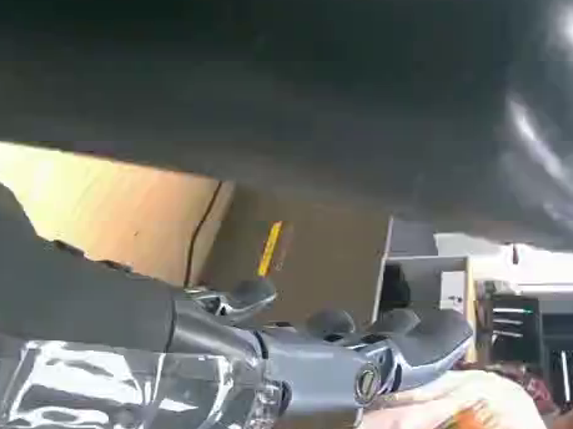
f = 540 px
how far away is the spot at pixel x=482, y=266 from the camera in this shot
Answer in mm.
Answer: 3080 mm
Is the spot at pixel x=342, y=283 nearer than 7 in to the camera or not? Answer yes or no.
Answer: no
